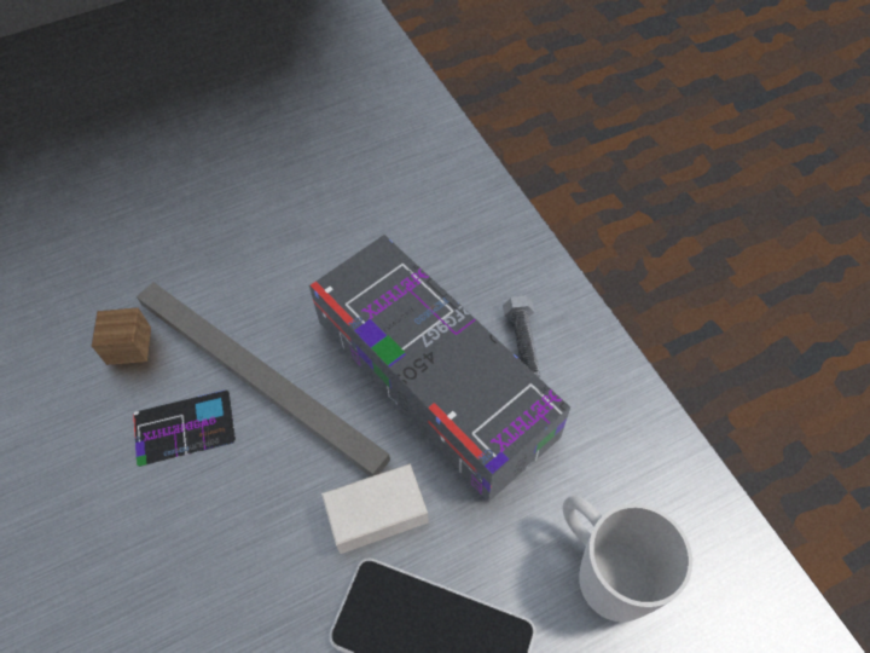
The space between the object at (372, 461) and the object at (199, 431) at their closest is 1.5 cm.
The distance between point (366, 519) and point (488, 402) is 13.4 cm.
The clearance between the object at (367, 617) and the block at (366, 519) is 1.2 cm.
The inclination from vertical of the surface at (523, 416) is 90°.
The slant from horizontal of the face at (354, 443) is 0°.
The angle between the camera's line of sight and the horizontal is 59°.
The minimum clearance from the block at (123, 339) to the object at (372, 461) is 1.2 cm.
